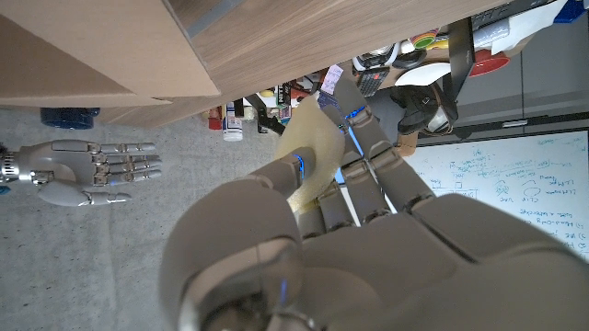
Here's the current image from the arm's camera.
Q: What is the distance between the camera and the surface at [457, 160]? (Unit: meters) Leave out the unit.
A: 1.594
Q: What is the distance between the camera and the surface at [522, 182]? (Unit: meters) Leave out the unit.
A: 1.409
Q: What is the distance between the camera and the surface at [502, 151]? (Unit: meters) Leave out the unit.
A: 1.456
